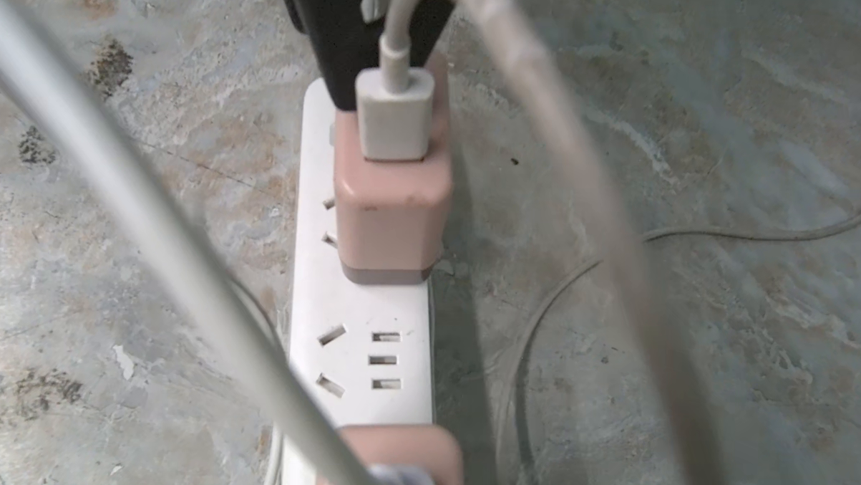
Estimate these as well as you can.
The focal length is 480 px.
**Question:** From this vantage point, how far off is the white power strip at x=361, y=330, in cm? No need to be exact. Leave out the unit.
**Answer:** 13

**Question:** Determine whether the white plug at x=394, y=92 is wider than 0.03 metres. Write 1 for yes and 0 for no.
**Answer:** 0

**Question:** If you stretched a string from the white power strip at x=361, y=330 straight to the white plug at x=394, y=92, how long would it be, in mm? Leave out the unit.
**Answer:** 60

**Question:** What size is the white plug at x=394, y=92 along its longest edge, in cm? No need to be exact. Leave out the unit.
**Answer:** 2

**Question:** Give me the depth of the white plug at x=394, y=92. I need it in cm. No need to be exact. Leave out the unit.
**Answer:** 9

